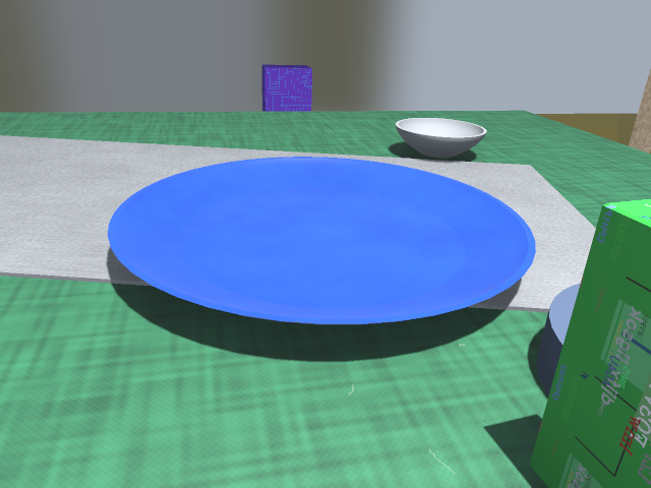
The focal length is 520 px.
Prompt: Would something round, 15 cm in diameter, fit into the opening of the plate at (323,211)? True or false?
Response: true

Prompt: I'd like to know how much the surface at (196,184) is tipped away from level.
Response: 26 degrees

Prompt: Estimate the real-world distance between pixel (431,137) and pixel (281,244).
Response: 23 cm

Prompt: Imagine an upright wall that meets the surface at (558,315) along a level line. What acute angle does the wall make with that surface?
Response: 90 degrees

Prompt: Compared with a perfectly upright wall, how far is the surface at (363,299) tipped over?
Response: 90 degrees

